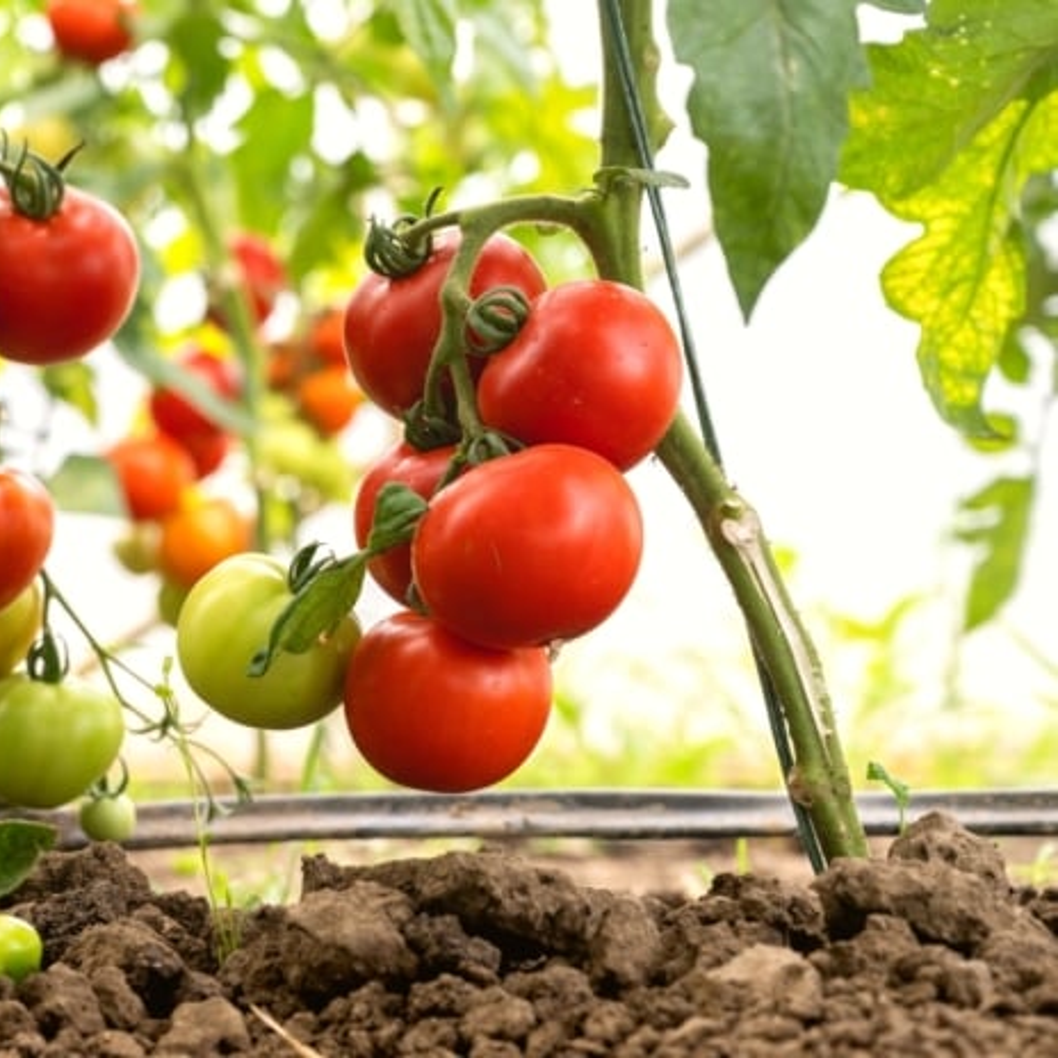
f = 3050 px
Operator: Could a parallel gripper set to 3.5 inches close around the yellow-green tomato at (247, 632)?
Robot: Yes.
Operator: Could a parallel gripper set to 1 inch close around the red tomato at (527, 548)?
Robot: No.
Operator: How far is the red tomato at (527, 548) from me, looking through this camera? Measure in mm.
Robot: Roughly 839 millimetres.
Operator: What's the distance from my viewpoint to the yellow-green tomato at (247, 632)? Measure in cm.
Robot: Roughly 92.4 centimetres.
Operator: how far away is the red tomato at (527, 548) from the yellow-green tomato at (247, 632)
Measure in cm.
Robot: Roughly 11.8 centimetres.
